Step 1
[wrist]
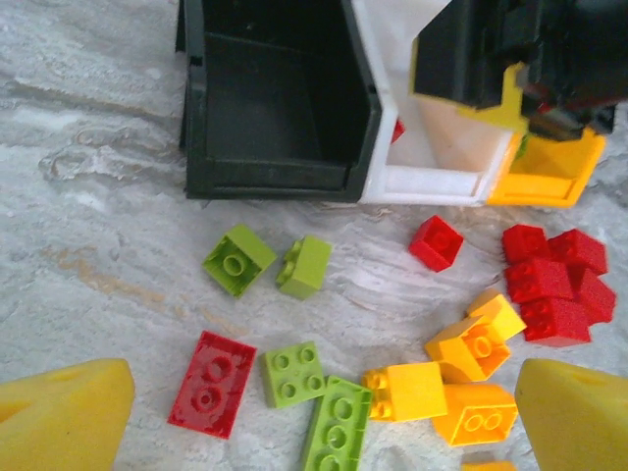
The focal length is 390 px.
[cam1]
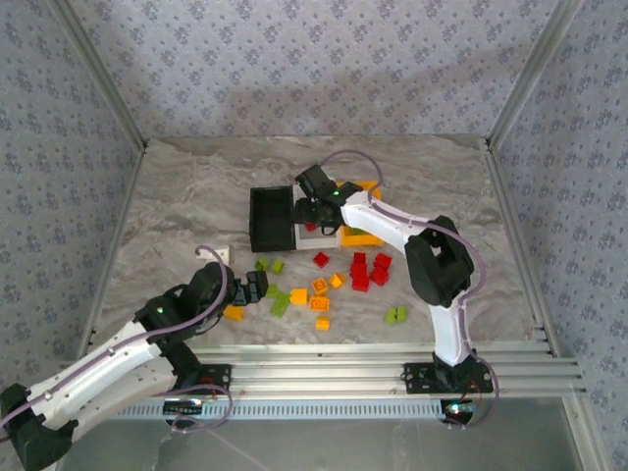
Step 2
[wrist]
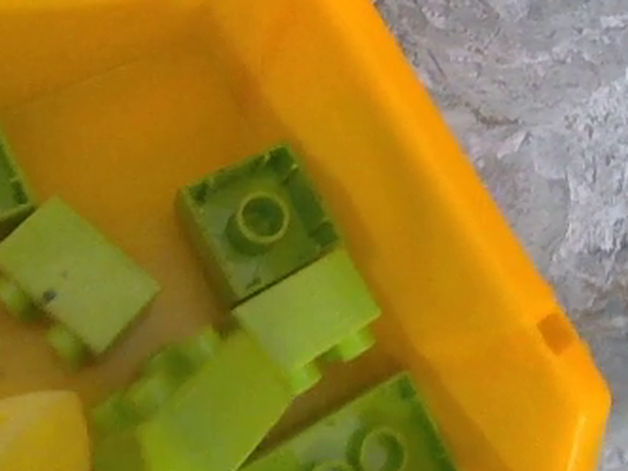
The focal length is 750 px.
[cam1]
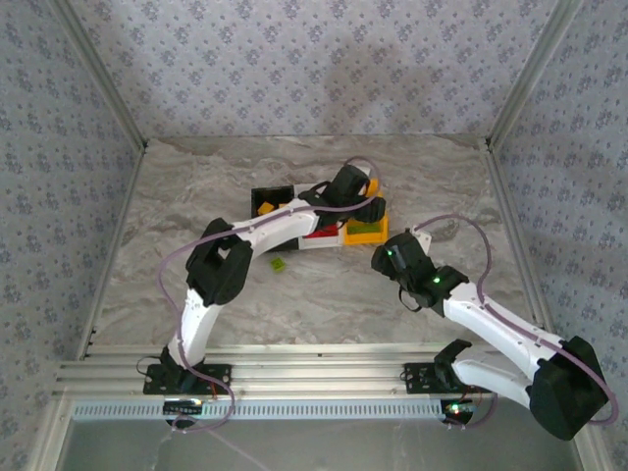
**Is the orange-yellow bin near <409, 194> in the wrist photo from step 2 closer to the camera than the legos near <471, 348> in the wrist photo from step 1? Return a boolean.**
True

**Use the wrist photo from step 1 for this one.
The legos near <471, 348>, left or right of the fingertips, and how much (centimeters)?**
Right by 9.8 cm.

